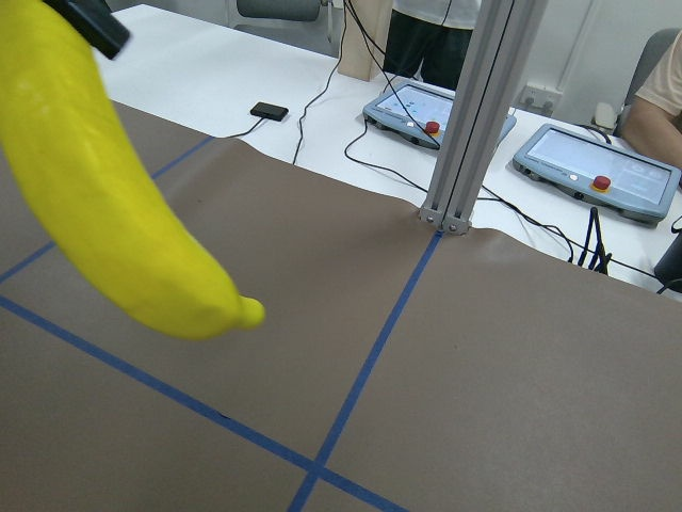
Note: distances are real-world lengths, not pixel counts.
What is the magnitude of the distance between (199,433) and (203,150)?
0.465m

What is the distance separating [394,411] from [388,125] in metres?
0.735

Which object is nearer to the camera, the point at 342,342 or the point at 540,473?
the point at 540,473

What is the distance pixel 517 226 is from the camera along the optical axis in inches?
34.44

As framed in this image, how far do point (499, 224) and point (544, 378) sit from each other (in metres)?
0.415

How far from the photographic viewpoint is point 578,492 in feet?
1.390

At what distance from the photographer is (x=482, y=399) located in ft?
1.585

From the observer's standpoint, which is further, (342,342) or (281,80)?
(281,80)

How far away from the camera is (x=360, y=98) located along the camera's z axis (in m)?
1.199

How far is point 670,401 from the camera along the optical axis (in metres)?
0.503

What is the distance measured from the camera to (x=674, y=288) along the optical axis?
785mm

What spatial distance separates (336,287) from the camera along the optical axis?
0.573m

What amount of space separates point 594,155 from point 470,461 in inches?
32.99

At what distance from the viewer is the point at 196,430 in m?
0.430

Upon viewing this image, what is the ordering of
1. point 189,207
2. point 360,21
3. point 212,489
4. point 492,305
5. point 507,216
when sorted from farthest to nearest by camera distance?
1. point 360,21
2. point 507,216
3. point 189,207
4. point 492,305
5. point 212,489

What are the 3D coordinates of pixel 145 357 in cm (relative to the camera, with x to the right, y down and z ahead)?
(-19.1, 10.1, 47.9)

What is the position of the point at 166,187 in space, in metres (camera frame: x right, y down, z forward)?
(-0.242, -0.093, 0.681)

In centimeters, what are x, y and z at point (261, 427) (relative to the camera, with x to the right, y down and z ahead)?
(-7.1, 15.4, 43.9)

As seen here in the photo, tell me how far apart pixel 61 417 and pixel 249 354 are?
0.171m

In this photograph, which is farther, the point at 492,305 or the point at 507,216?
the point at 507,216

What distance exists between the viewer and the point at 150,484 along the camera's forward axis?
39.3 centimetres

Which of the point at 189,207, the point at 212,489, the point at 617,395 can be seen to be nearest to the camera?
the point at 212,489

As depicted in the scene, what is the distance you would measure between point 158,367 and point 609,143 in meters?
1.055
